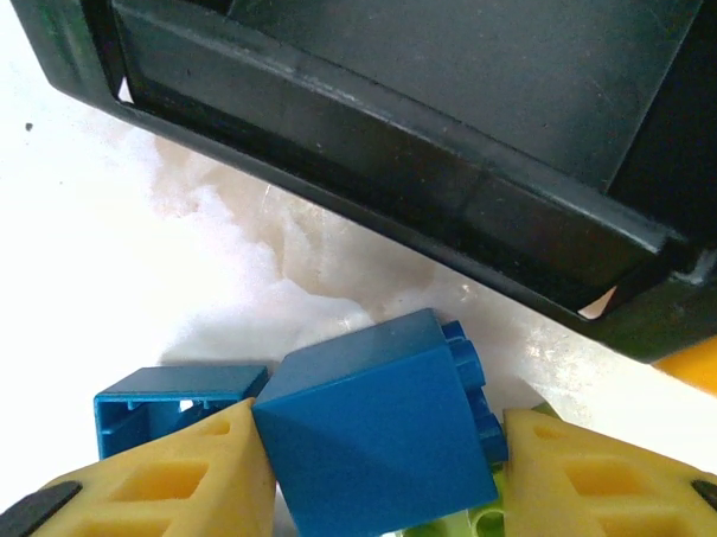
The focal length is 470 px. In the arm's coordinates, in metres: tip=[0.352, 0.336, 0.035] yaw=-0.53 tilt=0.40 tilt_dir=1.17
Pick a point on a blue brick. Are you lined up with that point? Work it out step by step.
Blue brick: at (370, 415)
Going straight down, the gripper lands at: (382, 433)
Error right in the image ≈ -0.002 m
Error up in the image ≈ 0.008 m
Image right, in the arm's axes = (cos(yaw), sin(yaw)) = (cos(-0.53), sin(-0.53)) = (0.863, -0.506)
Image up, in the arm's axes = (-sin(yaw), cos(yaw)) = (0.506, 0.863)
Move = error right × image right + error up × image up = -0.002 × (0.863, -0.506) + 0.008 × (0.506, 0.863) = (0.002, 0.008) m
Target = tip + move = (0.352, 0.336) + (0.002, 0.008) = (0.354, 0.344) m
Distance to move = √(0.002² + 0.008²) = 0.008 m
Lined up (within 0.02 m)? 0.008 < 0.02, so yes
